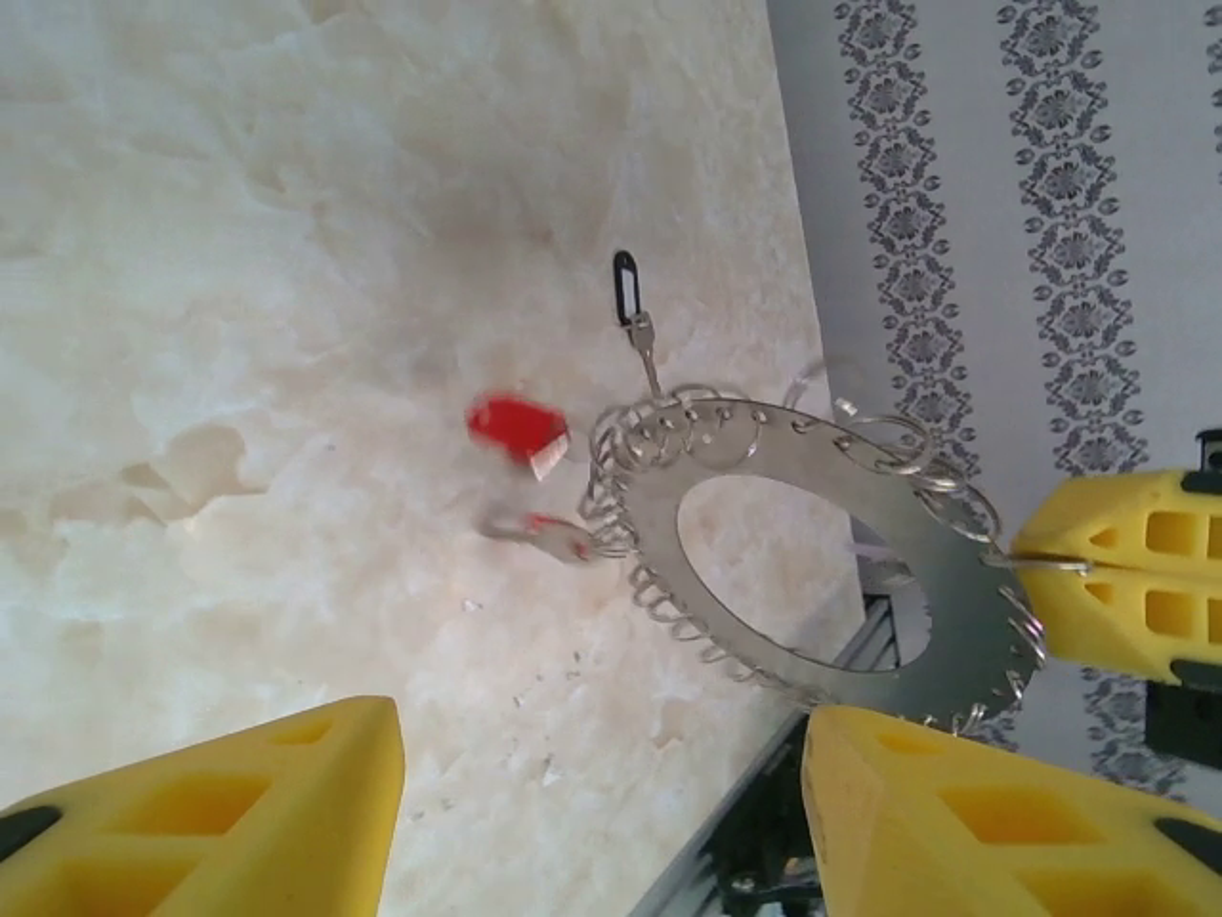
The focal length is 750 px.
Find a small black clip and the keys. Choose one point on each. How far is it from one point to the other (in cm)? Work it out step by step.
Small black clip: pixel (625, 287), depth ~ 44.5 cm
Keys: pixel (512, 425), depth ~ 35.8 cm
Gap across the image ~ 10.3 cm
Depth gap = 44.5 - 35.8 = 8.7 cm
Total distance = sqrt(gap across the image**2 + depth gap**2) = sqrt(10.3**2 + 8.7**2) = 13.5 cm
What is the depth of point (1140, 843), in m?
0.06
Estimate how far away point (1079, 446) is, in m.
0.66
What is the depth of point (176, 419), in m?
0.24
